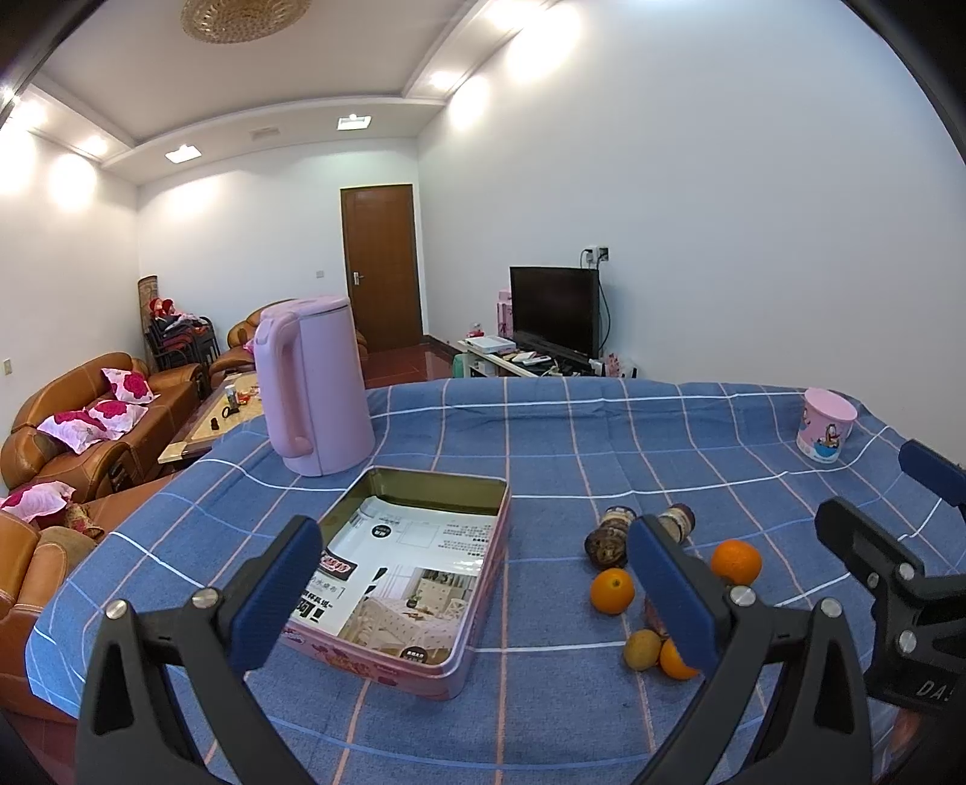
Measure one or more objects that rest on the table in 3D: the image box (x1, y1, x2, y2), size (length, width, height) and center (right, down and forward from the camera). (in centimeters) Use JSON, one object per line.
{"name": "brown round fruit", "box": [623, 629, 662, 671], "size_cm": [2.3, 2.3, 2.2], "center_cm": [10.5, 16.9, 18.1]}

